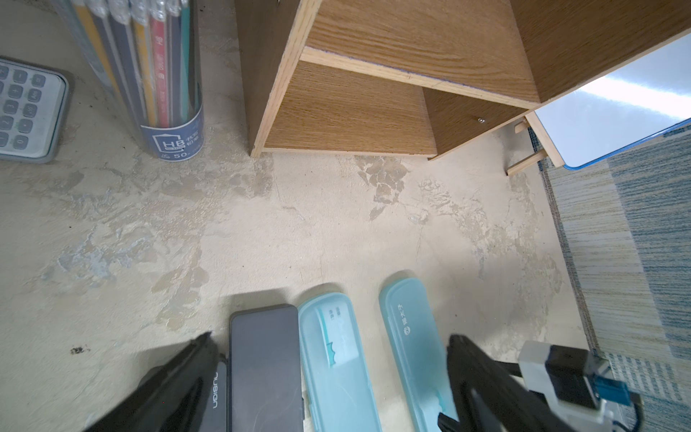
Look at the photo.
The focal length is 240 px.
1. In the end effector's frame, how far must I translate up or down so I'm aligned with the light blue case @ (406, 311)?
0.18 m down
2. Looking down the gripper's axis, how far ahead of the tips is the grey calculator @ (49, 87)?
0.18 m
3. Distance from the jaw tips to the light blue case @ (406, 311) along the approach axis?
0.17 m
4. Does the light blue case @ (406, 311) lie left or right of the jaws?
right
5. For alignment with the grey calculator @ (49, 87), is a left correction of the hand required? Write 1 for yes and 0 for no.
1
